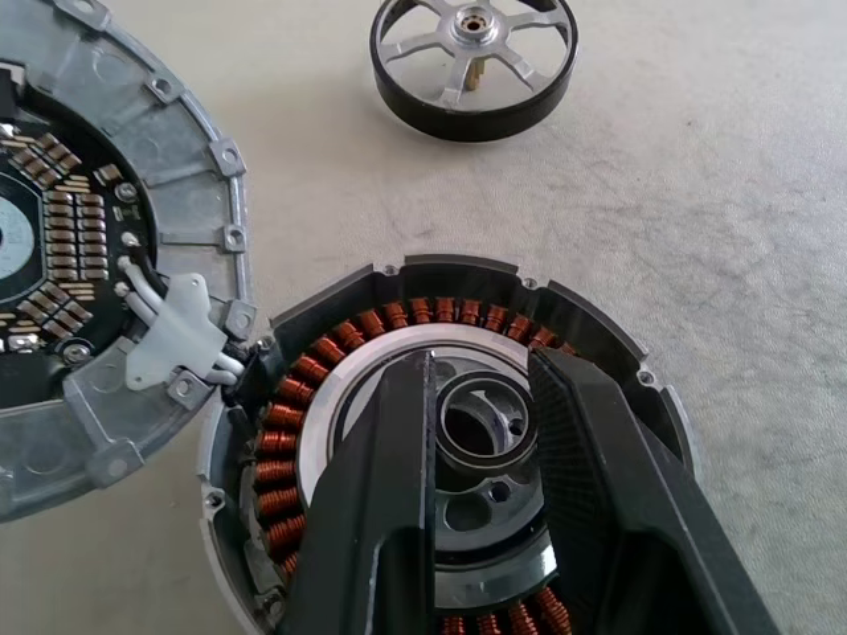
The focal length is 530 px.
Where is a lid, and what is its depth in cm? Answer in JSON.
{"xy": [113, 152], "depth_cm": 10.1}
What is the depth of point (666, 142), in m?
0.195
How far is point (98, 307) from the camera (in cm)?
9.7
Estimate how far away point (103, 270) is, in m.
0.098
